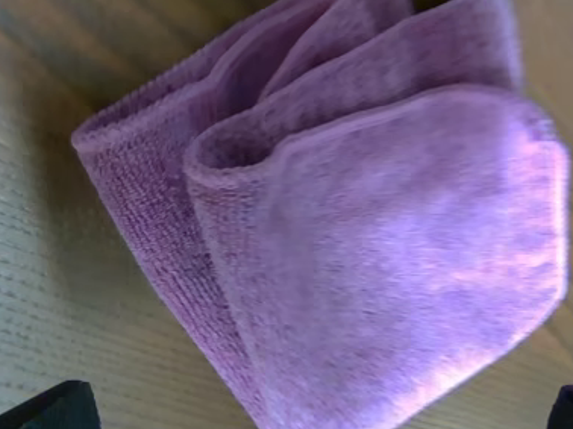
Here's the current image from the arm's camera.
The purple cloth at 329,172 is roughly 130 mm across.
